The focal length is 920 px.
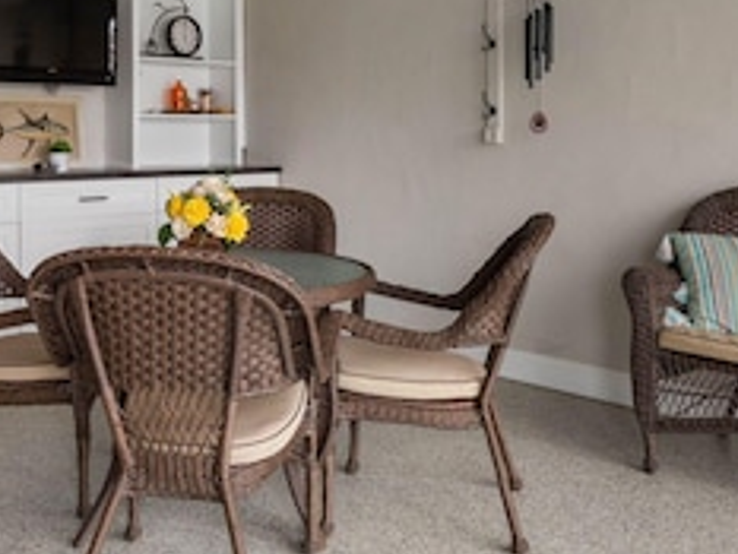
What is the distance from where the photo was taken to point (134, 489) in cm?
221

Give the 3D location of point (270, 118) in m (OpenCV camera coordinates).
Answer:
(-0.62, -0.99, 5.60)

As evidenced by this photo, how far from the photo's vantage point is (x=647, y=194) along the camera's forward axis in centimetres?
410

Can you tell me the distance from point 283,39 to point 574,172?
6.81 ft

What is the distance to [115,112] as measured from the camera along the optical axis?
5.20 meters

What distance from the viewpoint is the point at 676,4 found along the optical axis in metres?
3.91

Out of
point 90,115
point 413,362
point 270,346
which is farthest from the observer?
point 90,115

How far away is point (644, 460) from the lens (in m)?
3.51

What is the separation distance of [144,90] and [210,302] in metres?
3.74

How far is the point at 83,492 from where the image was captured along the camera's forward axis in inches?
113

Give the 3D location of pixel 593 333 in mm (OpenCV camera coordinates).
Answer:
(984, 226, 4333)

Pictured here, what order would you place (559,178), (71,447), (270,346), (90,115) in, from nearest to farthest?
(270,346), (71,447), (559,178), (90,115)

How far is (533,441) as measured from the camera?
12.3 ft

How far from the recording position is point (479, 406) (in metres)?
2.83

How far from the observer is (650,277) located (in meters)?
3.42

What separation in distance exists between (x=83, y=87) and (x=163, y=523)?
3043 mm

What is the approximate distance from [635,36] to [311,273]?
1.98m

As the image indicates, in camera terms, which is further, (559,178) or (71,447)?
(559,178)

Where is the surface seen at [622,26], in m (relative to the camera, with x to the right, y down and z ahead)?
(1.10, -1.11, 4.07)

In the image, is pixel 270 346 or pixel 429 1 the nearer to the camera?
pixel 270 346

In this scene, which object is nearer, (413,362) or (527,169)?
(413,362)

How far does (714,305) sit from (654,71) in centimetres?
114

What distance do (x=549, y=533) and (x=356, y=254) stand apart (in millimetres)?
2507
